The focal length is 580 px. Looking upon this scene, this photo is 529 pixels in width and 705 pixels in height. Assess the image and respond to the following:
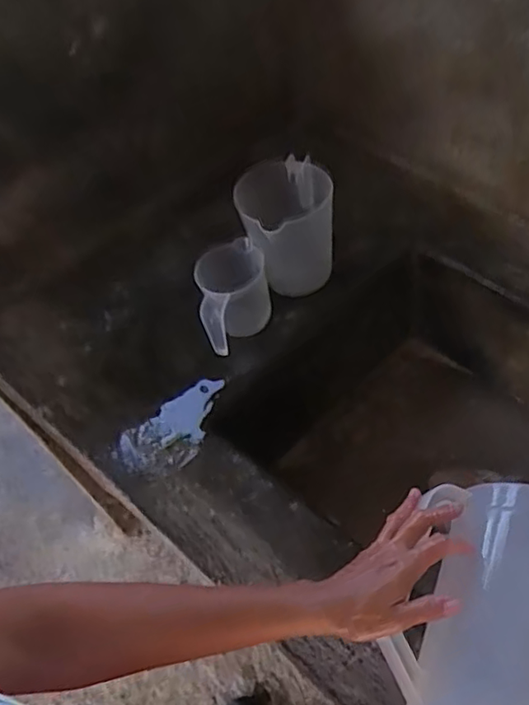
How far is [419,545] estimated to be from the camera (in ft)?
1.44

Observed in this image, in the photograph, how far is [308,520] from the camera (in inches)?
24.66

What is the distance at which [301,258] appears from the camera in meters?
0.80

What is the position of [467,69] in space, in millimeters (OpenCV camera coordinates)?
(291, -387, 849)

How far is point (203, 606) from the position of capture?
406 mm

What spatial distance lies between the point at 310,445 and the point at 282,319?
0.21m

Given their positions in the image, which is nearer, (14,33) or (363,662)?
(363,662)

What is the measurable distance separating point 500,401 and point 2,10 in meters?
0.80

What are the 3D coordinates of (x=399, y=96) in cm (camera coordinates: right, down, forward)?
(21.5, -38.2, 94.2)

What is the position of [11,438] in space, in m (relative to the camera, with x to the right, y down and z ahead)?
(-0.636, 0.241, 1.616)

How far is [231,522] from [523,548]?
0.32m

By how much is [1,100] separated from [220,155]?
0.33 meters

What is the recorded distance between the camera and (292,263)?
31.52 inches

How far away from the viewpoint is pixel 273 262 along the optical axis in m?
0.79

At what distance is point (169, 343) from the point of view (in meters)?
0.84

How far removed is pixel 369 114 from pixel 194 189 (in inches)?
12.06

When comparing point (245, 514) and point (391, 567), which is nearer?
point (391, 567)

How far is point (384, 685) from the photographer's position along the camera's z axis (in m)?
0.51

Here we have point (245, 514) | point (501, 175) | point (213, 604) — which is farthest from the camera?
point (501, 175)

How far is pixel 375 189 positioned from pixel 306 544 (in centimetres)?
63.5

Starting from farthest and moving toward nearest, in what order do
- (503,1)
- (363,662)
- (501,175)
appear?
(501,175) → (503,1) → (363,662)

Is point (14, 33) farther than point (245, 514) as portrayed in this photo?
Yes

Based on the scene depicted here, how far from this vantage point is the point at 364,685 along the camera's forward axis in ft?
1.67
